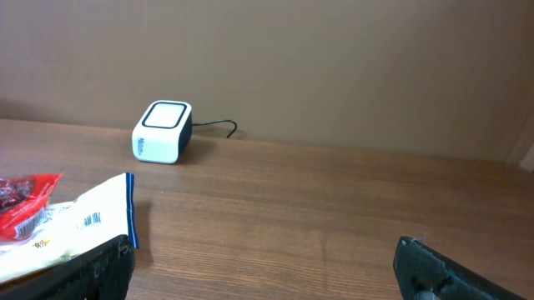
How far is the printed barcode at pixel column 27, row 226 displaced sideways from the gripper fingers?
left by 0.249 meters
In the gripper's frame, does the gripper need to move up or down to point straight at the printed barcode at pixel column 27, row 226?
down
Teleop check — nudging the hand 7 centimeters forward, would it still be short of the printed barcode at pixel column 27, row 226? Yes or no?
yes
